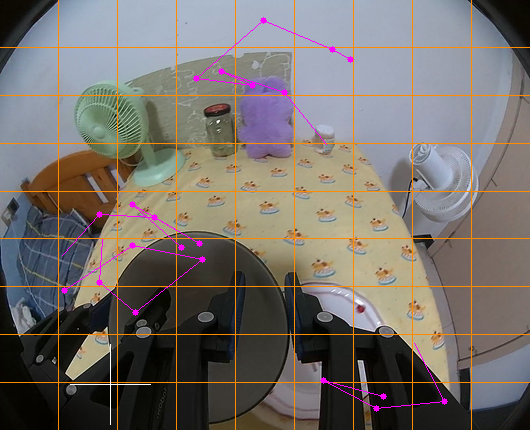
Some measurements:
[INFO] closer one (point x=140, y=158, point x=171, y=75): point x=171, y=75
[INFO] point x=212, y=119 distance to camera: 46.5 cm
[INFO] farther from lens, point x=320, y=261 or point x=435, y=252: point x=435, y=252
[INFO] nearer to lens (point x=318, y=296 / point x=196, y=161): point x=318, y=296
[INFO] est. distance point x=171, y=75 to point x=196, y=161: 28.4 cm
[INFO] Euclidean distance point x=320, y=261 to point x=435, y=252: 129.8 cm
